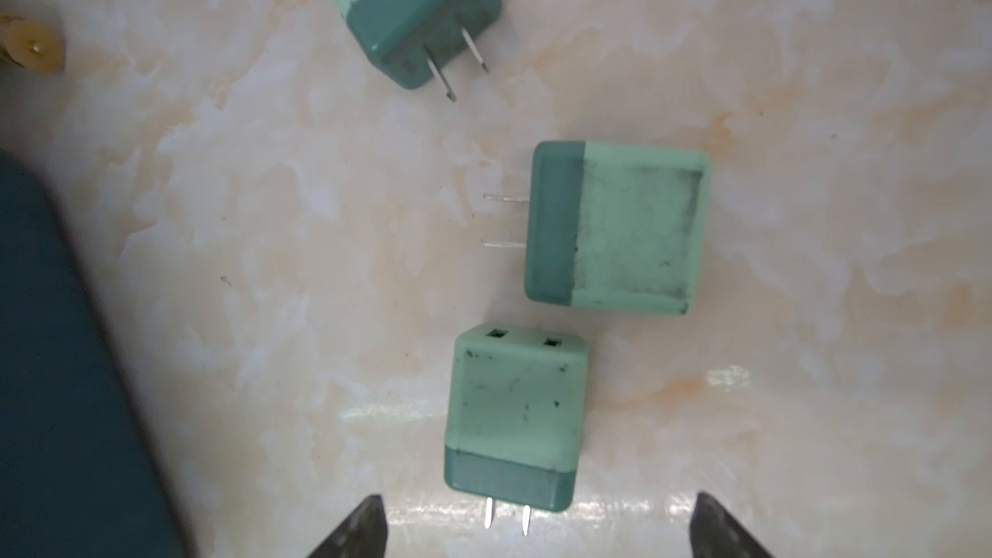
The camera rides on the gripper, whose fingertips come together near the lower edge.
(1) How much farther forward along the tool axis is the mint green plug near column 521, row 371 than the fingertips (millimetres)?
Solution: 29mm
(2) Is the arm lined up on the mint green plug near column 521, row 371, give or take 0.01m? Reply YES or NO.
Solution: NO
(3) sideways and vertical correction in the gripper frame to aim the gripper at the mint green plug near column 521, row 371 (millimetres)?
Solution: left 6mm; up 25mm
